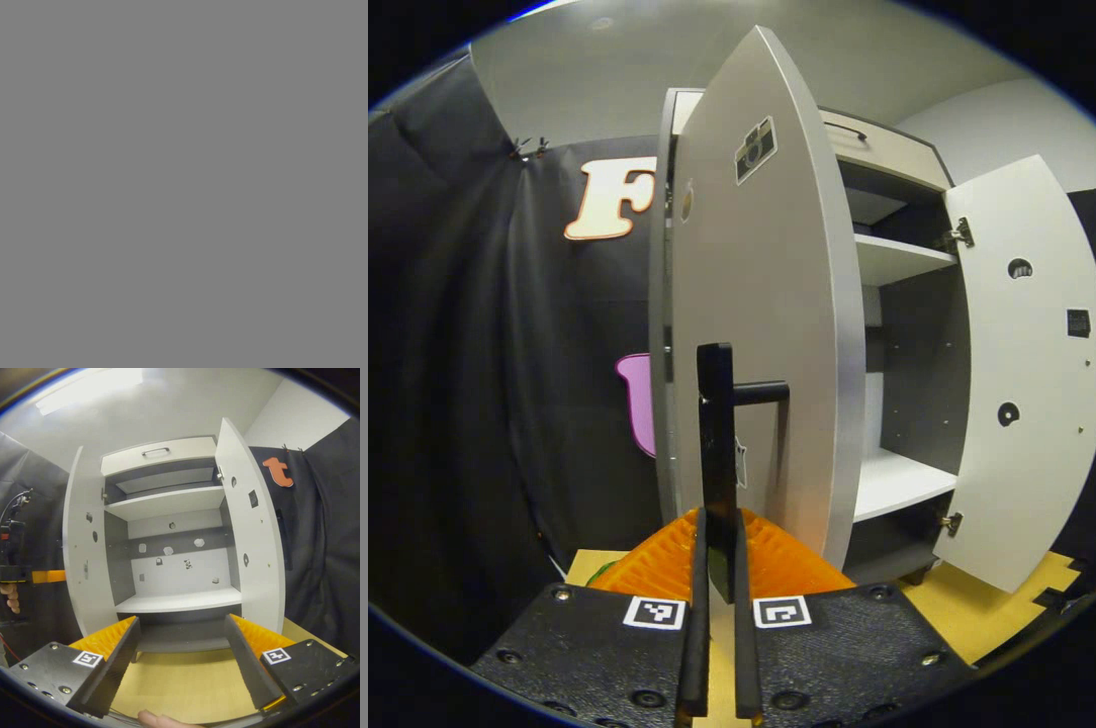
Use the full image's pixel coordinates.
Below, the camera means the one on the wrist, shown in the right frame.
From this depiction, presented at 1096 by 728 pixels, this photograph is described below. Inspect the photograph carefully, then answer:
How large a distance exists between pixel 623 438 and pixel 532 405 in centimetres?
9.4

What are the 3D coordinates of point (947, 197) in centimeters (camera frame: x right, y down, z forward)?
(15.7, -13.6, 16.4)

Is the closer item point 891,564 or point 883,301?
point 891,564

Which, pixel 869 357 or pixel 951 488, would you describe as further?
pixel 869 357

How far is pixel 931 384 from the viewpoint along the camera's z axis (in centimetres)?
22.2

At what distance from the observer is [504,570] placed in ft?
0.620

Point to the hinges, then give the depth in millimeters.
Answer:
(957, 234), 167 millimeters

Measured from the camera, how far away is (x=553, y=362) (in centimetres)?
26.2

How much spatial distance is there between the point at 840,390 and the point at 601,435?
25.0 centimetres

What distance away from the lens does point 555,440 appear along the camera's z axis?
10.42 inches

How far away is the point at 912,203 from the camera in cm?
19.6

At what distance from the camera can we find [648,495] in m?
0.290

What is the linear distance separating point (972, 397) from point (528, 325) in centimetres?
36.5

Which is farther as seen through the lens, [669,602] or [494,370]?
[494,370]

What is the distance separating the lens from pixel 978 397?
0.556ft

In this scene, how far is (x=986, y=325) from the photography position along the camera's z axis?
0.159 meters

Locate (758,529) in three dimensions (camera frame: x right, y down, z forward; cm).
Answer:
(1.1, 7.3, 11.1)

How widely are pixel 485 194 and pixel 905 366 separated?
1.396 ft
